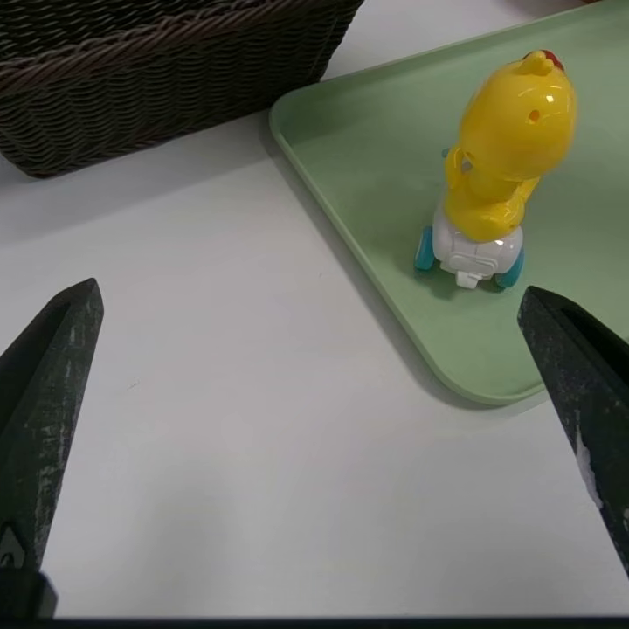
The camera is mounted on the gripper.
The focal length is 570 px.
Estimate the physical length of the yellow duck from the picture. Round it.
9 cm
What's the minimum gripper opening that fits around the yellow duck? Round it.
5 cm
